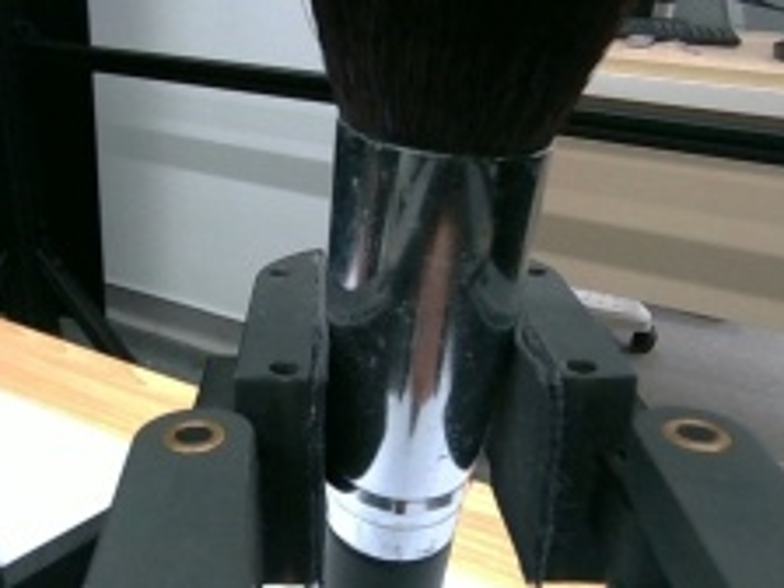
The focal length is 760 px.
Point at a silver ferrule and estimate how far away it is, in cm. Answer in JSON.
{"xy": [435, 208], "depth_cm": 7.4}
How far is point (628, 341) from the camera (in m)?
1.792
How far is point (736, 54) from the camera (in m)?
1.242
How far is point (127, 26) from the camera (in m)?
1.599
